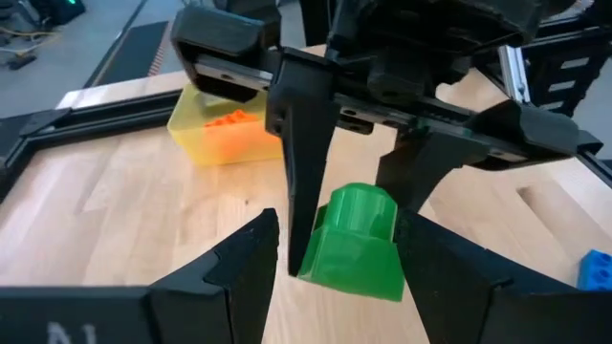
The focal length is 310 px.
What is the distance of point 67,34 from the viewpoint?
3.31 meters

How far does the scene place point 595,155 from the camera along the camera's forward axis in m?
0.36

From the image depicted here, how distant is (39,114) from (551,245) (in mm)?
736

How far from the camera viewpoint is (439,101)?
0.14m

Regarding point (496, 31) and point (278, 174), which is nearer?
point (496, 31)

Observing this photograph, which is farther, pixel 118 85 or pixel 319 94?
pixel 118 85

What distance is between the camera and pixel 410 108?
0.486 ft

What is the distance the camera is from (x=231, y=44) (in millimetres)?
117

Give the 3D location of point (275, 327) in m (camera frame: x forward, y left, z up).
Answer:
(0.264, 0.028, -0.130)

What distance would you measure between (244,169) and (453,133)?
0.30m

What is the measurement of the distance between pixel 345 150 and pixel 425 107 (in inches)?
10.16

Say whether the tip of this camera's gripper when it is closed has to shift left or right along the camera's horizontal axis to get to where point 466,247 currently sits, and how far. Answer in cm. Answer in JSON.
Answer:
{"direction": "right", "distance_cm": 2.9}

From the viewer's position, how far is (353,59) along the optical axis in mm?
134

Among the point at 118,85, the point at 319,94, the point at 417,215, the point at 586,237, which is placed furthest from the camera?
the point at 118,85

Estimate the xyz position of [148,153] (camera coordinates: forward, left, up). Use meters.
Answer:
(0.445, 0.231, 0.032)

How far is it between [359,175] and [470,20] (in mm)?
271

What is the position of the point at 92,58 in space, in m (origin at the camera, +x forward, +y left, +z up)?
(2.789, 1.971, 1.063)

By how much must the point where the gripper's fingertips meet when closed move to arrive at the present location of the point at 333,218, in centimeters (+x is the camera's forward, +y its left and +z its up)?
(0.5, 0.1, 0.3)

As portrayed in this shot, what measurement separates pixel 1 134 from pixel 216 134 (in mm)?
395

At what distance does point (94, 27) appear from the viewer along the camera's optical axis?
11.006 feet

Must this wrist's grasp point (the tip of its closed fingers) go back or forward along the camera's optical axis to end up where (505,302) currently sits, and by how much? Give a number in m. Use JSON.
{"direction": "back", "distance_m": 0.055}

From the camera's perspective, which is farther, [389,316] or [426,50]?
[389,316]

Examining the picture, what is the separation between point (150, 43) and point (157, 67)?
545 millimetres

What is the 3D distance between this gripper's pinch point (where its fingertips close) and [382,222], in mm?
18

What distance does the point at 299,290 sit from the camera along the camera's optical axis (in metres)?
0.28

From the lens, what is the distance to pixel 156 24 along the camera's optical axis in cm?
313.6

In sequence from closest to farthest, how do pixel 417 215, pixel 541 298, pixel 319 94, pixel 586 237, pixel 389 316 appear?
1. pixel 541 298
2. pixel 417 215
3. pixel 319 94
4. pixel 389 316
5. pixel 586 237
